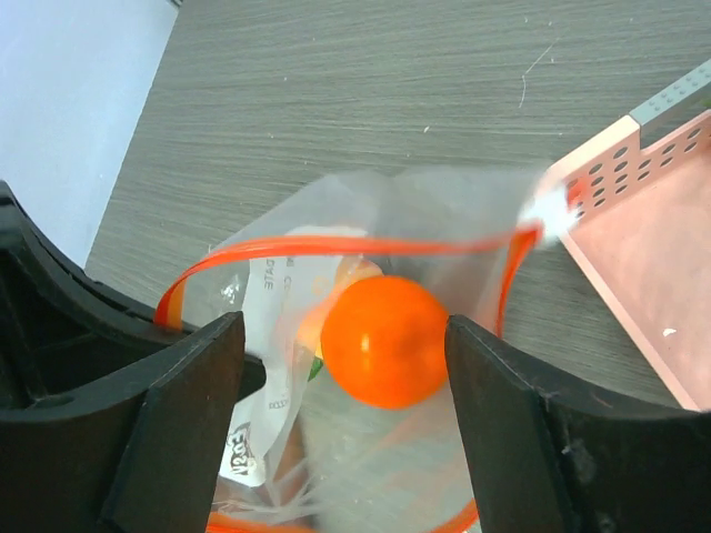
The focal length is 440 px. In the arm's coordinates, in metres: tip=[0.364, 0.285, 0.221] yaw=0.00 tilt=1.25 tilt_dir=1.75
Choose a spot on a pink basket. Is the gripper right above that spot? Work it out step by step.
Pink basket: at (640, 243)
Spot straight below the gripper: (484, 374)
Gap right in the image ≈ 0.112 m
Gap up in the image ≈ 0.077 m
Image right, in the arm's axes = (cos(yaw), sin(yaw)) = (cos(0.00), sin(0.00)) = (1.000, 0.000)
Image up, in the arm's axes = (-sin(yaw), cos(yaw)) = (0.000, 1.000)
Move = gap right × image right + gap up × image up = 0.112 × (1.000, 0.000) + 0.077 × (0.000, 1.000) = (0.112, 0.077) m
Goal = tip + move = (0.364, 0.285) + (0.112, 0.077) = (0.476, 0.362) m
Length of the move = √(0.112² + 0.077²) = 0.136 m
Lined up (within 0.02 m)? 0.136 ≥ 0.02, so no
